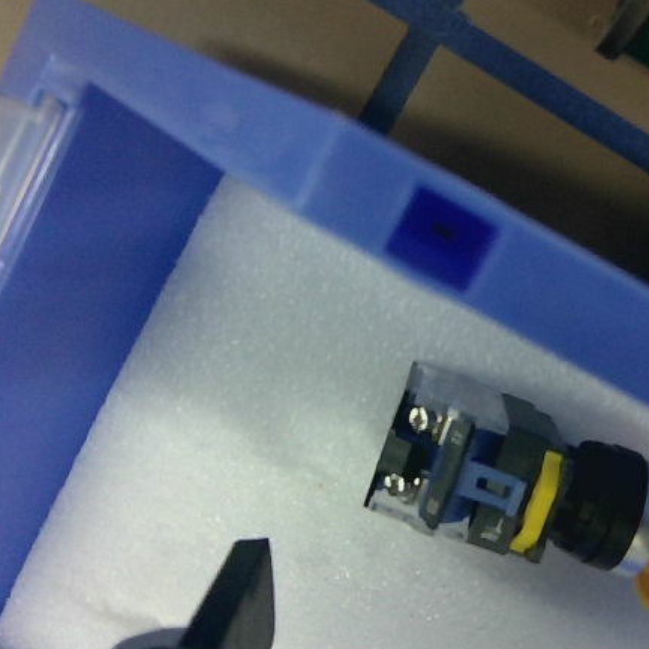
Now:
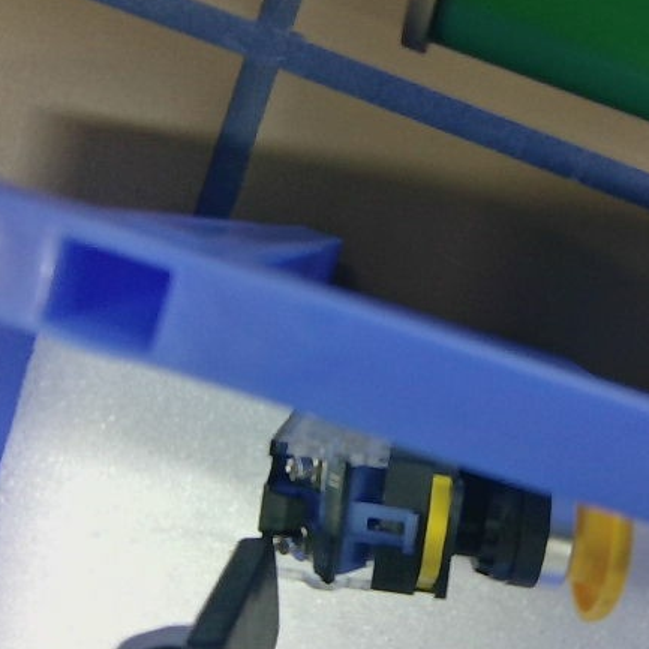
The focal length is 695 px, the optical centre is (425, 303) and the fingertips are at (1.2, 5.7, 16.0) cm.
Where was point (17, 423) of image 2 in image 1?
[147, 329]
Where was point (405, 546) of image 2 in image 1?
[508, 509]
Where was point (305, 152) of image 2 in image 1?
[448, 127]
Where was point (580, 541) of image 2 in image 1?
out of view
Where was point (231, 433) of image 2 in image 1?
[343, 377]
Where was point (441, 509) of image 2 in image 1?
[550, 482]
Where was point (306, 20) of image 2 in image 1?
[474, 3]
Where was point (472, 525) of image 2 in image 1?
[569, 503]
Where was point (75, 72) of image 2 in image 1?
[248, 11]
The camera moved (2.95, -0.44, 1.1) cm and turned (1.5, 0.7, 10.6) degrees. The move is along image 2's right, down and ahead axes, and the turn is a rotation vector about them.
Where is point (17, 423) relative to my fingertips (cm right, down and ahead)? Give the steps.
Match in image 1: (147, 329)
Lens distortion: small
Without the rotation = (147, 329) rotated by (-1.5, -0.7, -10.6) degrees = (148, 399)
Shift in x = 148 - 17 = 131 px
Pixels from centre = 148 - 425 = -277 px
Depth = (focal length · move right - pixels from centre · move ahead) / shift = (695 · 2.95 - (-277) · 1.1) / 131 = (2050.25 - (-304.7)) / 131 = 2354.95 / 131 = 18.0 cm
Right of the camera = (x - centre x) · depth / focal length = (17 - 425) · 18.0 / 695 = -10.6 cm
Down from the camera = (y - centre y) · depth / focal length = (423 - 303) · 18.0 / 695 = 3.1 cm
Offset = (right, down, depth) - fingertips = (-10.6, 3.1, 18.0) - (1.2, 5.7, 16.0) = (-11.8, -2.6, 2.0) cm
Between the fingers? no
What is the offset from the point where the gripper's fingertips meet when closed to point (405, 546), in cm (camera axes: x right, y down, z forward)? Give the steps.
Match in image 1: (508, 509)
Lens distortion: small
Without the rotation = (508, 509) rotated by (-1.5, -0.7, -10.6) degrees = (538, 510)
Shift in x = 538 - 405 = 133 px
Pixels from centre = 538 - 425 = 113 px
Depth = (focal length · move right - pixels from centre · move ahead) / shift = (695 · 2.95 - 113 · 1.1) / 133 = (2050.25 - 124.3) / 133 = 1925.95 / 133 = 14.5 cm
Right of the camera = (x - centre x) · depth / focal length = (405 - 425) · 14.5 / 695 = -0.4 cm
Down from the camera = (y - centre y) · depth / focal length = (546 - 303) · 14.5 / 695 = 5.1 cm
Offset = (right, down, depth) - fingertips = (-0.4, 5.1, 14.5) - (1.2, 5.7, 16.0) = (-1.6, -0.6, -1.5) cm
Between the fingers? yes
